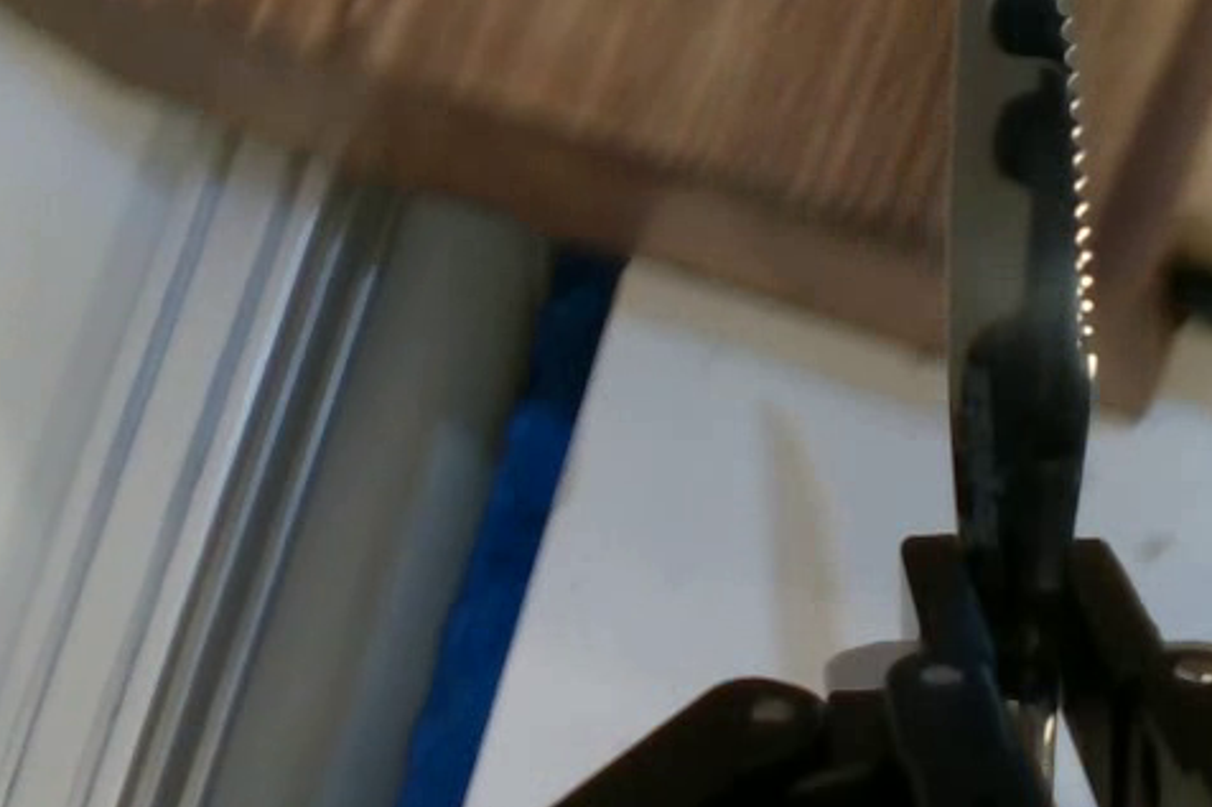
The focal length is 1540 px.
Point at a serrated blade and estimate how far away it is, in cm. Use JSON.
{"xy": [1019, 217], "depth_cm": 15.5}
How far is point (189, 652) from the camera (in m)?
0.536
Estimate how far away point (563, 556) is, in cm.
48.8
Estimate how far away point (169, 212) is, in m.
0.564
